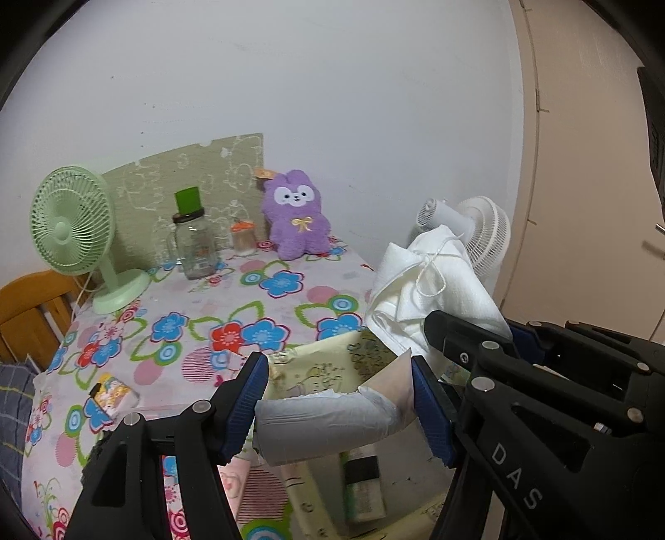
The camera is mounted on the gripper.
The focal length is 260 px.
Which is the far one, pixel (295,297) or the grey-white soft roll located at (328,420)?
Pixel (295,297).
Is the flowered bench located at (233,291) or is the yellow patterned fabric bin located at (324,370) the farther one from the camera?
The flowered bench.
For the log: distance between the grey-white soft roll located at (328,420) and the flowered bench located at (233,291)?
Approximately 399 mm.
